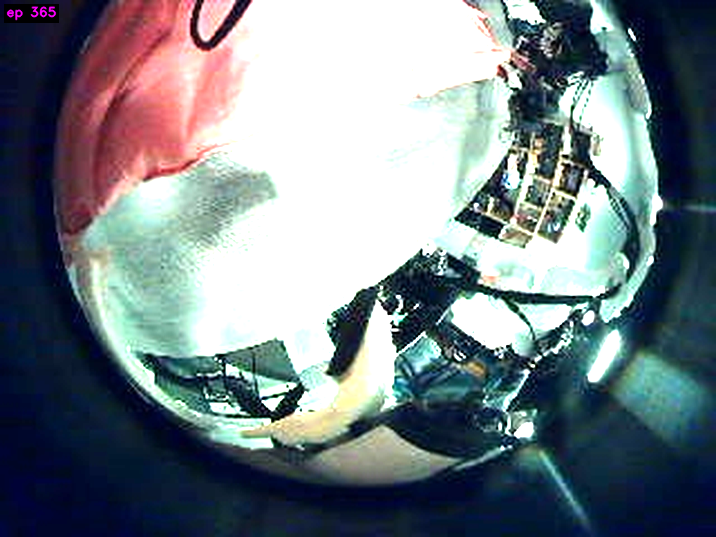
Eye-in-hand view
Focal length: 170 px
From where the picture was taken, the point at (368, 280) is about 23 cm away.
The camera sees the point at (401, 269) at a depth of 46 cm.
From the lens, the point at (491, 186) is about 142 cm away.
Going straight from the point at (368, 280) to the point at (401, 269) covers 28 cm.
